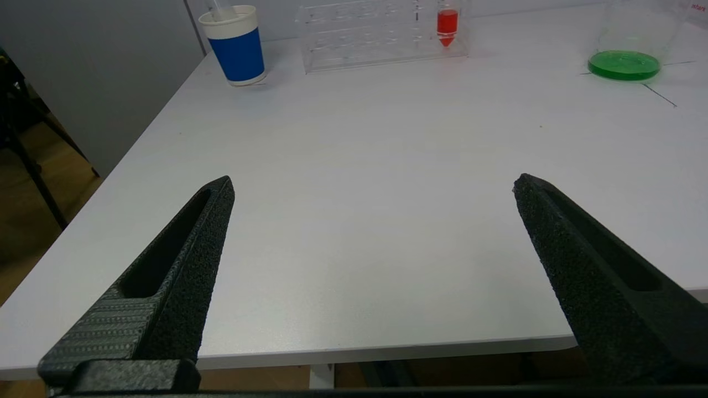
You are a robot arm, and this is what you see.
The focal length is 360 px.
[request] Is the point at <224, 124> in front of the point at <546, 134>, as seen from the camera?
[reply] no
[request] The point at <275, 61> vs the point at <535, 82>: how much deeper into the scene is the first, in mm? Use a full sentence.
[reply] Relative to the point at <535, 82>, the point at <275, 61> is further back by 145 millimetres.
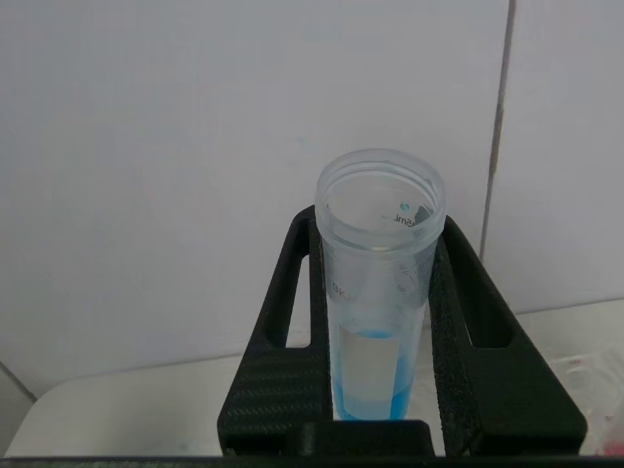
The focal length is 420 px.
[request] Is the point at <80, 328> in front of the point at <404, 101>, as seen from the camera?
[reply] no
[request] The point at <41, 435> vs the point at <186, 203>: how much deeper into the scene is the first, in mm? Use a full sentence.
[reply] Relative to the point at <186, 203>, the point at <41, 435> is further back by 68 millimetres.
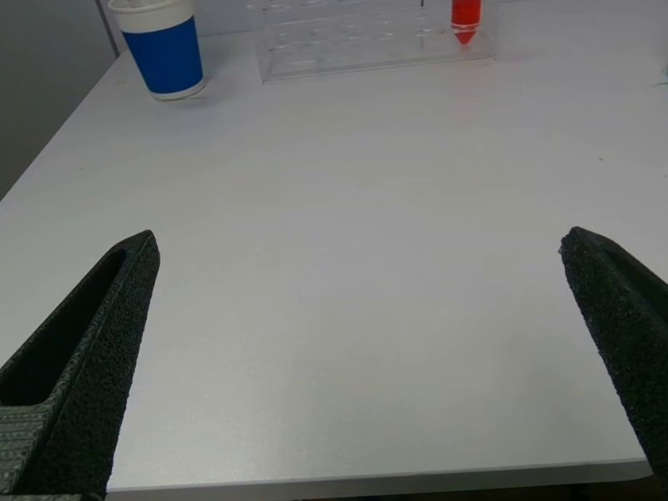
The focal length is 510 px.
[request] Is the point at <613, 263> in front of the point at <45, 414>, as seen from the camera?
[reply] no
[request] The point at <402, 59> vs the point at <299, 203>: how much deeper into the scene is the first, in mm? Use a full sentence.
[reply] Relative to the point at <299, 203>, the point at <402, 59> is further back by 160 millimetres.
